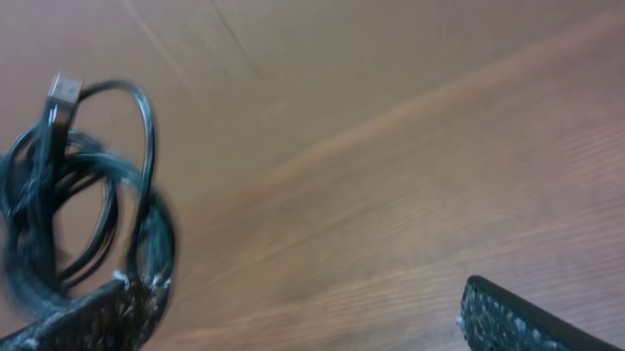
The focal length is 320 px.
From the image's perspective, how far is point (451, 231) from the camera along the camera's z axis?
13.76 inches

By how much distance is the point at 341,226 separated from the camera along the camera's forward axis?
0.450 m

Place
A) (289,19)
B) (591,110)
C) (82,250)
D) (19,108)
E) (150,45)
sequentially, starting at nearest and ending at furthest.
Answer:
1. (591,110)
2. (289,19)
3. (150,45)
4. (19,108)
5. (82,250)

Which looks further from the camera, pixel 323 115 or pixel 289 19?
pixel 323 115

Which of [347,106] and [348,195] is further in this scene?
[347,106]

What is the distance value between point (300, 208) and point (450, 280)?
0.920 ft

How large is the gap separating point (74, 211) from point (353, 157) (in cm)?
78.2

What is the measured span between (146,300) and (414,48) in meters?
0.598

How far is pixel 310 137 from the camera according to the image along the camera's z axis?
68.4 centimetres

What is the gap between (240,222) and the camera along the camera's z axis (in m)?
0.602

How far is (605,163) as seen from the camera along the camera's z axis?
31.8 cm

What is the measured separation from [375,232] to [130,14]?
57.5 centimetres

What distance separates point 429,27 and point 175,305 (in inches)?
24.99

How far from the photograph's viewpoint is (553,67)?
477 millimetres

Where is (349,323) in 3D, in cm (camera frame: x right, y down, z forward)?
(4.1, 15.5, 32.8)

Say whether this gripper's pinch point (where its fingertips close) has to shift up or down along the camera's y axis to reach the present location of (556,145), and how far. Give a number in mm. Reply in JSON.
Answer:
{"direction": "up", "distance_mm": 68}

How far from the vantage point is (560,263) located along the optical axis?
0.269m

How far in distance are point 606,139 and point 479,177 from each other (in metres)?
0.128

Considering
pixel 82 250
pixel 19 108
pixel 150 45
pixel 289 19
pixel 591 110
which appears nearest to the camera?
pixel 591 110

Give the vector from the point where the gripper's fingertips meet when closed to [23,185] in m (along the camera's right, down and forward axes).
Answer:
(-0.172, -0.028, 0.095)

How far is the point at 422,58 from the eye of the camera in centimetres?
58.0

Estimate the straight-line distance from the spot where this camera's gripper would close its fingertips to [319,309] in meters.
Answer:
0.290

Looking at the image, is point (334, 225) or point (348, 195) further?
point (348, 195)

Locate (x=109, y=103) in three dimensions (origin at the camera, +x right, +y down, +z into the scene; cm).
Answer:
(-42.7, -15.0, 67.1)

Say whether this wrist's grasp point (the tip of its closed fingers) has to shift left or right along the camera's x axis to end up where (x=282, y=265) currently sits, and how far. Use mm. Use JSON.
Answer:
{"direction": "left", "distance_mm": 38}

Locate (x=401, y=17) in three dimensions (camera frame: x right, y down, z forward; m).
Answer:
(0.160, -0.272, 0.545)

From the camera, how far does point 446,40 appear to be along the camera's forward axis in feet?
1.841
